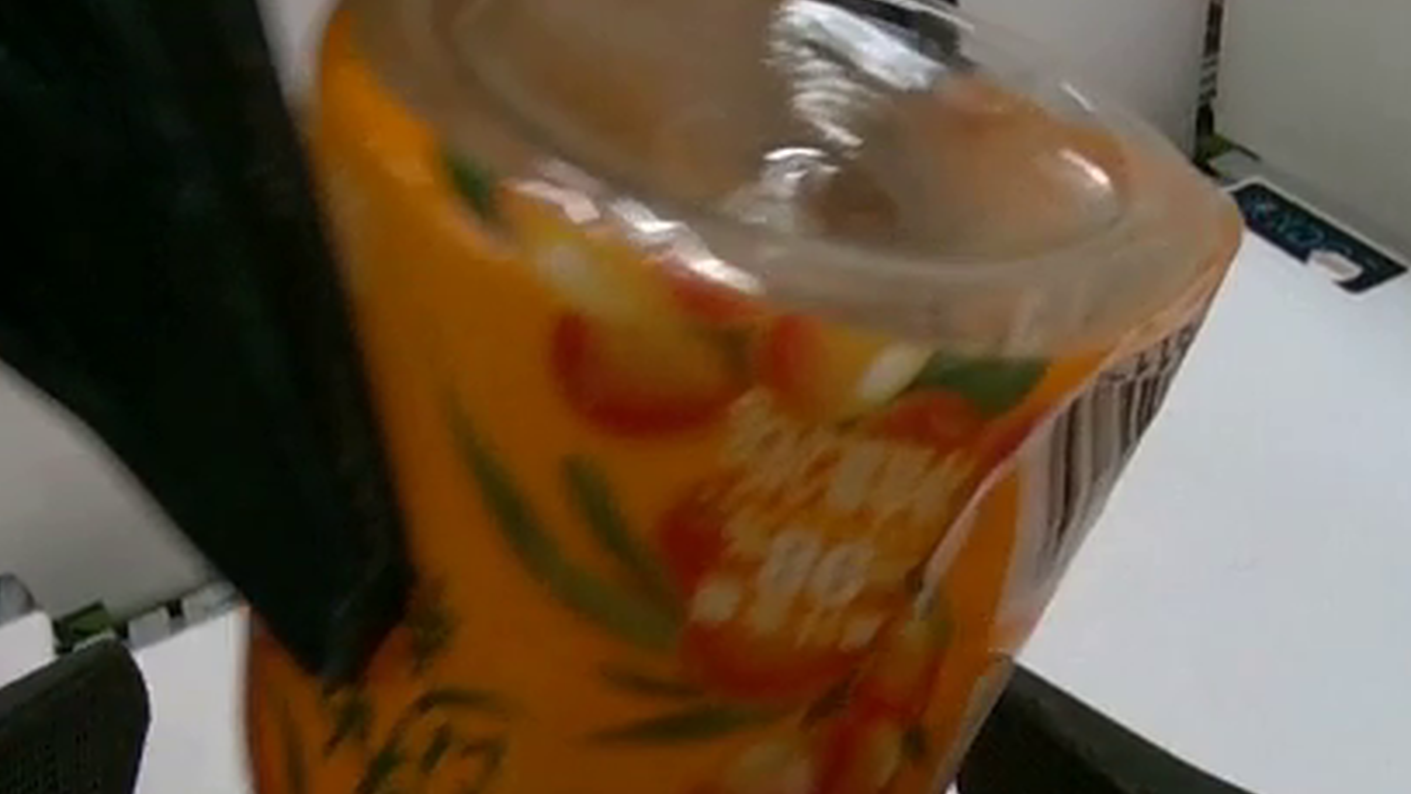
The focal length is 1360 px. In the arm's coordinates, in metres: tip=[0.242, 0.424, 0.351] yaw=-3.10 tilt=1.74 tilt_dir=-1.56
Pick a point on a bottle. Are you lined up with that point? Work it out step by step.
Bottle: pixel (705, 546)
Where the gripper would land if lowered straight down: below the image
Gap right in the image ≈ 0.026 m
Gap up in the image ≈ -0.046 m, ignoring height (the point only appears above the landing spot because of the viewpoint)
Image right, in the arm's axes = (cos(yaw), sin(yaw)) = (cos(-3.10), sin(-3.10)) = (-0.999, -0.042)
Image up, in the arm's axes = (-sin(yaw), cos(yaw)) = (0.042, -0.999)
Move = gap right × image right + gap up × image up = 0.026 × (-0.999, -0.042) + (-0.046) × (0.042, -0.999) = (-0.028, 0.045) m
Goal = tip + move = (0.242, 0.424) + (-0.028, 0.045) = (0.214, 0.469) m
Distance to move = √((-0.028)² + 0.045²) = 0.053 m
Lined up (within 0.02 m)? 0.053 ≥ 0.02, so no
